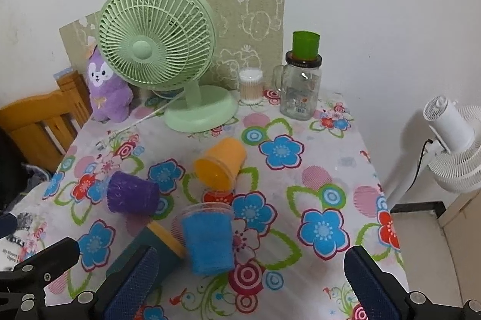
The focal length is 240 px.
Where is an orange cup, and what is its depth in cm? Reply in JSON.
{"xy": [219, 166], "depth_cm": 33.4}
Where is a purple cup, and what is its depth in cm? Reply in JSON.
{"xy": [131, 193], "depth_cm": 32.5}
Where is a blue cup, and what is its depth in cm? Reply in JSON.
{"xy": [208, 238], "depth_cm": 28.4}
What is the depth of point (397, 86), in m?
0.55
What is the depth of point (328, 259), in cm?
31.0
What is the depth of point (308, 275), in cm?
29.7
